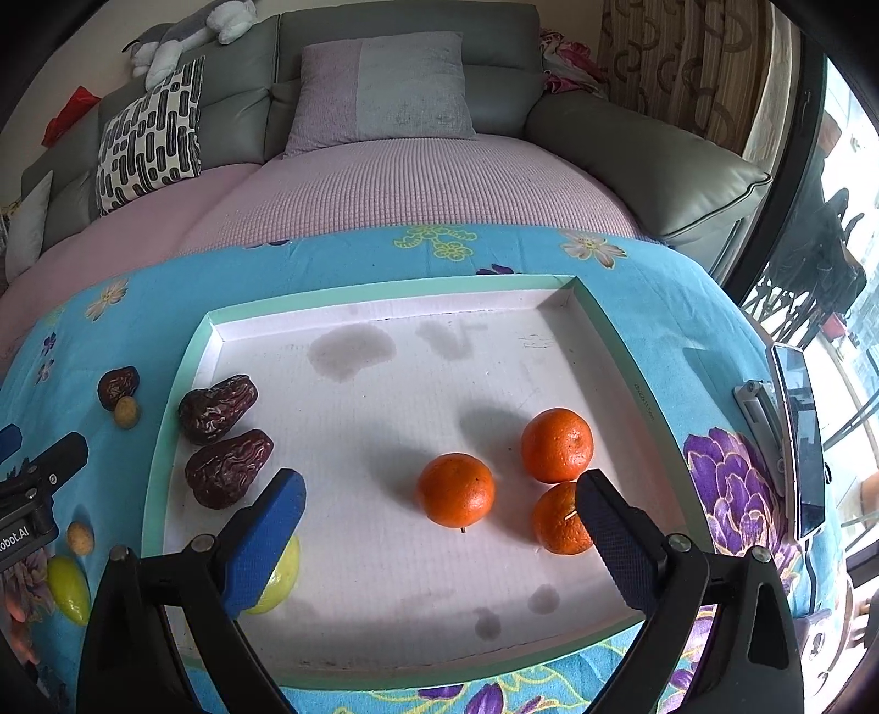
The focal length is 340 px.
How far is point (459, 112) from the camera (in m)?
0.53
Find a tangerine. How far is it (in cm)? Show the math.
Location: (456, 486)
Endpoints: (421, 473), (490, 508)
Apparent span = √((490 − 421)² + (508 − 473)²) = 77 px
Actual span ≈ 3.4 cm
Depth = focal length × actual span / apparent span = 340 × 3.4 / 77 = 15.0 cm
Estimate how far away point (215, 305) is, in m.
0.25
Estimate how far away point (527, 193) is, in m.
0.40
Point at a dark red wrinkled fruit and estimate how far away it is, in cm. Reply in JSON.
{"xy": [221, 472], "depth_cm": 13.7}
